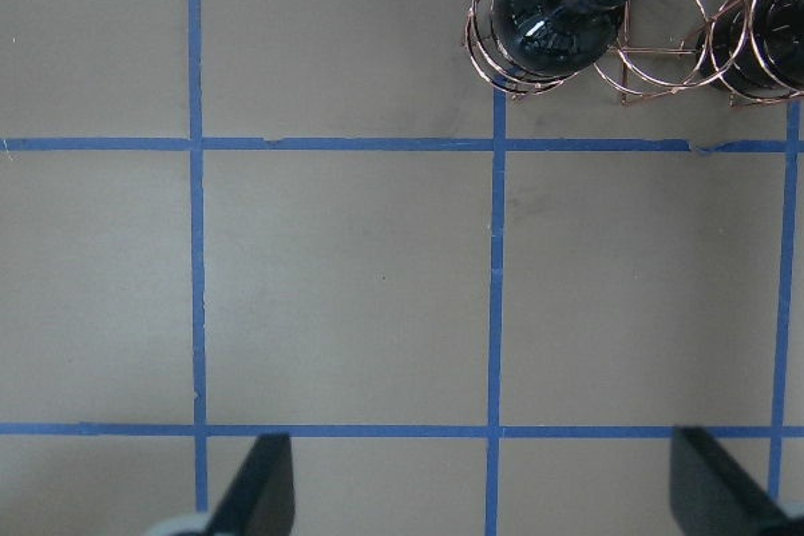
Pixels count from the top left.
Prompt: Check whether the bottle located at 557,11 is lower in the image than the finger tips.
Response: No.

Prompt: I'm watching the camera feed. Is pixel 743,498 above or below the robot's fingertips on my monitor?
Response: Below.

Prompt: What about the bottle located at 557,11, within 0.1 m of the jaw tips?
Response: No.

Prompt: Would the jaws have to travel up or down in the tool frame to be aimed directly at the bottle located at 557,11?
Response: Up.

